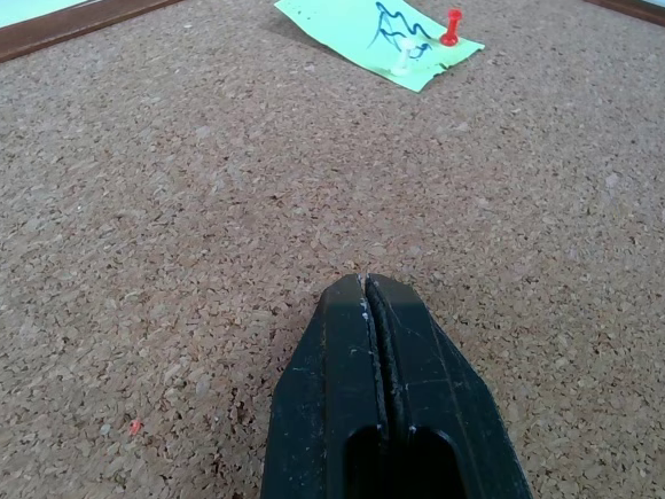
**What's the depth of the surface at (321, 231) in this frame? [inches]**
4.8 in

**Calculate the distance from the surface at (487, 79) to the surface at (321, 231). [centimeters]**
10.6 cm

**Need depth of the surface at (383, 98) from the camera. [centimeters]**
16.6 cm

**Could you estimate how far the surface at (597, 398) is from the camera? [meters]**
0.100 m

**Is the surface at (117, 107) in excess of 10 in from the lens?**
no

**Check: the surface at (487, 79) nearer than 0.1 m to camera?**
no

